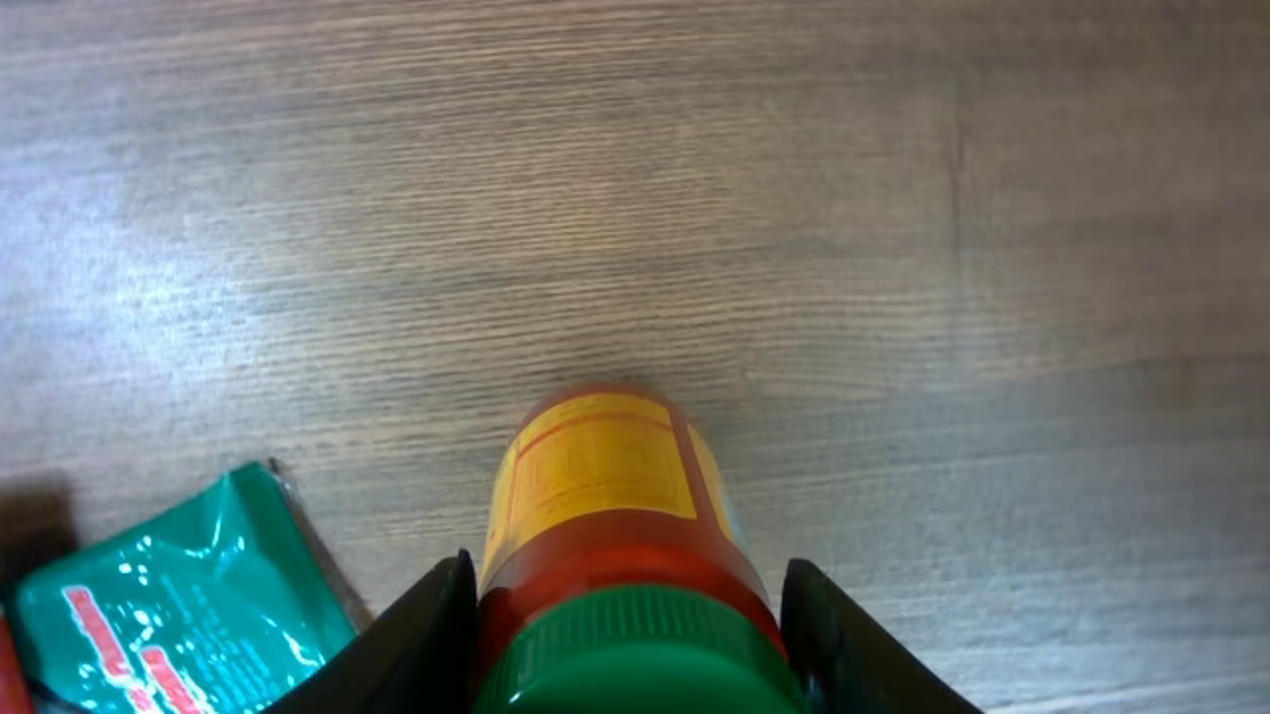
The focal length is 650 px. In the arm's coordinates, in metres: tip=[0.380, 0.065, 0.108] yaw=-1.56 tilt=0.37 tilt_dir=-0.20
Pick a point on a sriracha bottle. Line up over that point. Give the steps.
Sriracha bottle: pixel (604, 494)
Spot straight below the gripper: (627, 591)
Gap right in the picture: about -0.003 m
Gap up in the picture: about 0.013 m
Picture right, in the arm's axes = (cos(yaw), sin(yaw)) = (cos(-1.56), sin(-1.56)) = (0.011, -1.000)
Picture up, in the arm's axes = (-sin(yaw), cos(yaw)) = (1.000, 0.011)
Move = gap right * picture right + gap up * picture up = -0.003 * (0.011, -1.000) + 0.013 * (1.000, 0.011) = (0.013, 0.003) m
New position = tip + move = (0.380, 0.065) + (0.013, 0.003) = (0.393, 0.068) m
Distance to move = sqrt(0.013^2 + 0.003^2) = 0.013 m
Lined up to begin with (within 0.02 m)? 0.013 < 0.02, so yes
